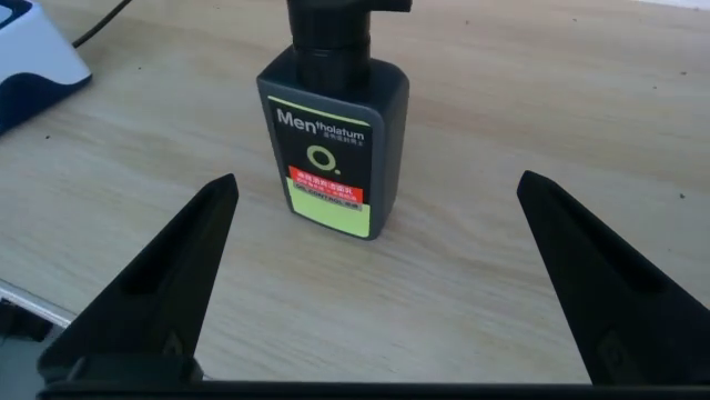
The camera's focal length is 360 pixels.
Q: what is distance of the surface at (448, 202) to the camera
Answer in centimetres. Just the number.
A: 24.3
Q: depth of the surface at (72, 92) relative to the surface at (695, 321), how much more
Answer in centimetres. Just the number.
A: 24.9
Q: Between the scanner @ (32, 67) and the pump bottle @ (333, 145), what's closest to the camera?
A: pump bottle
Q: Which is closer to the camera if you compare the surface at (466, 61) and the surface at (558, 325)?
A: surface at (558, 325)
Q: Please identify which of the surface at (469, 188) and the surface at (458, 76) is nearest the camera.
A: surface at (469, 188)
